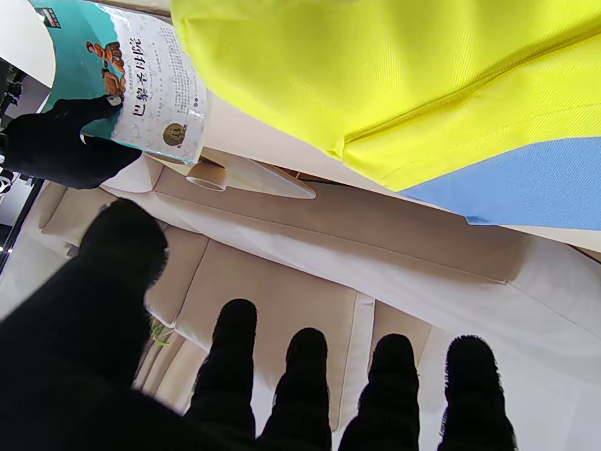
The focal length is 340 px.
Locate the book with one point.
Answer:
(152,81)

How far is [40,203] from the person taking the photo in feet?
3.339

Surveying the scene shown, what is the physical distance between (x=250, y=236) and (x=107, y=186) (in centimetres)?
51.6

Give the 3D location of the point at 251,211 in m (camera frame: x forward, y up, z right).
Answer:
(0.763, 0.031, -0.108)

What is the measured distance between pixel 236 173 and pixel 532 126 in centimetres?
69.7

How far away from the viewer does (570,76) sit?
0.151 meters

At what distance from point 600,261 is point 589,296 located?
0.181ft

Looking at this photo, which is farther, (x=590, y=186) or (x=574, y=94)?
(x=590, y=186)

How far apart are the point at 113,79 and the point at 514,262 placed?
59.2cm

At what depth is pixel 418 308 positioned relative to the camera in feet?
1.783

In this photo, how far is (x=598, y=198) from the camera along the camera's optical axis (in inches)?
8.85

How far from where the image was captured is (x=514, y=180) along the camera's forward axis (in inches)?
10.22

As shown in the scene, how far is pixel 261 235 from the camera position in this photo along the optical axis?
71.4 cm

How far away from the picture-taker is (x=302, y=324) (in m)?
0.613

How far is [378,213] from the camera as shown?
62.2cm

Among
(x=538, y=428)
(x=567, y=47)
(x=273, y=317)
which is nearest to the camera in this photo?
(x=567, y=47)

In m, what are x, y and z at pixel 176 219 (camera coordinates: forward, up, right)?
(0.869, 0.015, -0.313)

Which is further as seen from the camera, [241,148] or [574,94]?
[241,148]
